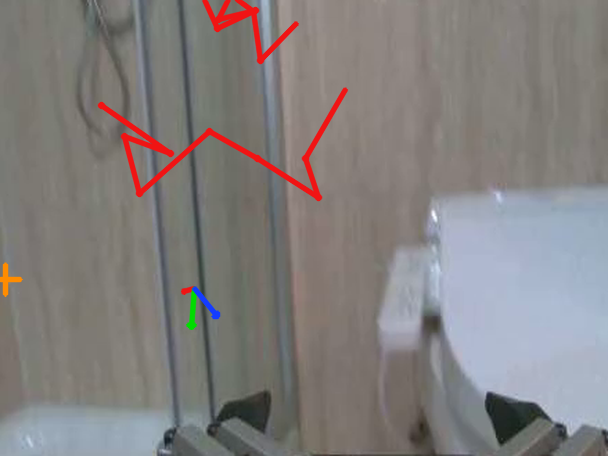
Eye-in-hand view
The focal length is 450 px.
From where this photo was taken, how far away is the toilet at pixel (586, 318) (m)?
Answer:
approx. 0.498 m
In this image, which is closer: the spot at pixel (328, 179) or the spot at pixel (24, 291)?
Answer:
the spot at pixel (328, 179)
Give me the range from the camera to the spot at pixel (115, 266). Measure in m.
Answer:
approx. 1.251 m
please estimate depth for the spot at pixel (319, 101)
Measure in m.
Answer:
approx. 1.086 m
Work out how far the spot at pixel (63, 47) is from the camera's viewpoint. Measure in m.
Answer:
approx. 1.251 m
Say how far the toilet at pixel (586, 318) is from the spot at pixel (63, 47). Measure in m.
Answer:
approx. 1.283 m
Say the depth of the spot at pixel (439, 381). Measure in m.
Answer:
approx. 0.546 m
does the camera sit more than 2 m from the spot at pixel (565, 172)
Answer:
no
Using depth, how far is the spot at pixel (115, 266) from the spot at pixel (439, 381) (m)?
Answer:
approx. 0.970 m
